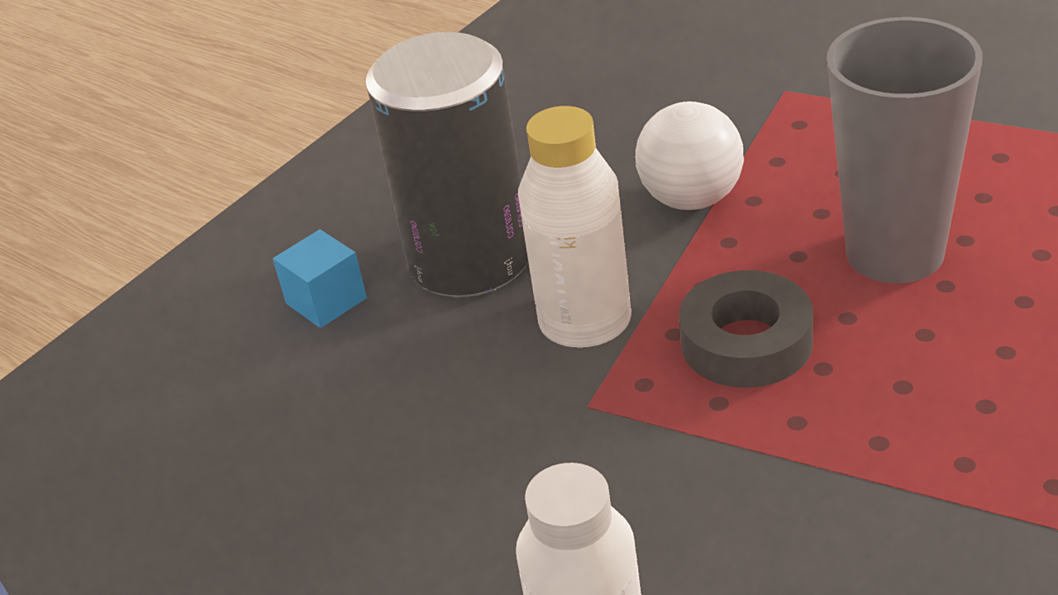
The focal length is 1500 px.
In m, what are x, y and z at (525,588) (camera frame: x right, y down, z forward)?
(-0.001, 0.108, 0.554)

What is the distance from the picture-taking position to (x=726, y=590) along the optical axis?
608 mm

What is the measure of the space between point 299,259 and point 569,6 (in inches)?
12.48

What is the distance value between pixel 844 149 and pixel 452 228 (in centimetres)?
19.1

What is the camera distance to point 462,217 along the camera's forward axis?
0.732 metres

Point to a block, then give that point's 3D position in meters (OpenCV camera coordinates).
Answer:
(320, 278), at (-0.104, -0.010, 0.750)

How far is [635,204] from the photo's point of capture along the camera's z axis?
0.812m

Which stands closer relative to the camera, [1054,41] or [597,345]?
[597,345]

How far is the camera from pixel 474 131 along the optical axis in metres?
0.705

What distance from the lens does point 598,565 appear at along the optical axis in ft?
1.755

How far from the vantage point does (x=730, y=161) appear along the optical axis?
30.32 inches

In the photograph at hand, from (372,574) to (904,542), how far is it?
0.223 m

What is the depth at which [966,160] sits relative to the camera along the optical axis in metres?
0.805

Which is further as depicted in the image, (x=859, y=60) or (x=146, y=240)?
(x=146, y=240)

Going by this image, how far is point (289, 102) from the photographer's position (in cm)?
239.6

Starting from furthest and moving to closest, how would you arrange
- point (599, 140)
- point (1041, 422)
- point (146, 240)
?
point (146, 240) → point (599, 140) → point (1041, 422)

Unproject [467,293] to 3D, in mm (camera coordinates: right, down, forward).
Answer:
(-31, -2, 763)

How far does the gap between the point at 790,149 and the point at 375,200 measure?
23.4 centimetres
